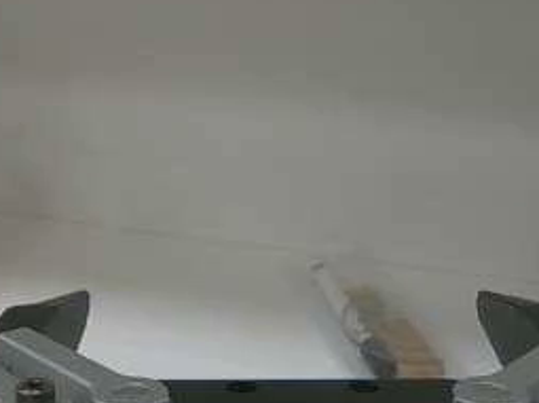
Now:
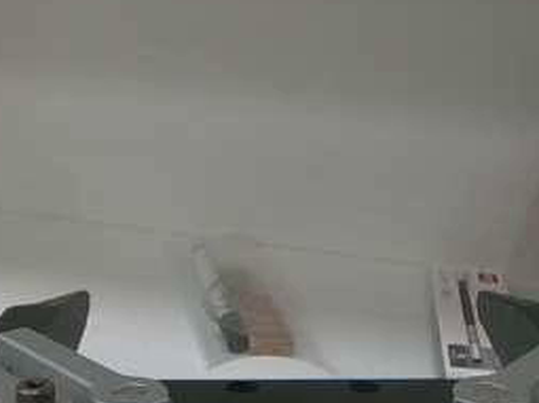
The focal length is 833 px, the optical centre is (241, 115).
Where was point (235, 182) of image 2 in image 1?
[354, 199]
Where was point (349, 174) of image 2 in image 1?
[476, 191]
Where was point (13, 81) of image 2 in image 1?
[122, 93]
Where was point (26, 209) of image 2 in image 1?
[129, 225]
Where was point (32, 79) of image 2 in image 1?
[142, 91]
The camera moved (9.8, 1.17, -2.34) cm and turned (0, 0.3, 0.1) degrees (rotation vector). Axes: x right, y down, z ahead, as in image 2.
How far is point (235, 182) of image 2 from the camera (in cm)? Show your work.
Same point in image 1: (354, 199)
Lens distortion: small
Corrected for the turn = (354, 199) rotated by (0, -0.3, -0.1) degrees = (350, 199)
Disparity in x = 350 - 235 = 115 px
Pixels from centre = 350 - 241 = 109 px
Depth = (focal length * move right - pixels from centre * move ahead) / disparity = (833 * 9.8 - 109 * (-2.34)) / 115 = (8163.4 - (-255.06)) / 115 = 8418.46 / 115 = 73.2 cm
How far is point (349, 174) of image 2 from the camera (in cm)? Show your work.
Same point in image 1: (476, 191)
Lens distortion: small
Corrected for the turn = (476, 191) rotated by (0, -0.3, -0.1) degrees = (471, 190)
Disparity in x = 471 - 349 = 122 px
Pixels from centre = 471 - 241 = 230 px
Depth = (focal length * move right - pixels from centre * move ahead) / disparity = (833 * 9.8 - 230 * (-2.34)) / 122 = (8163.4 - (-538.2)) / 122 = 8701.6 / 122 = 71.3 cm
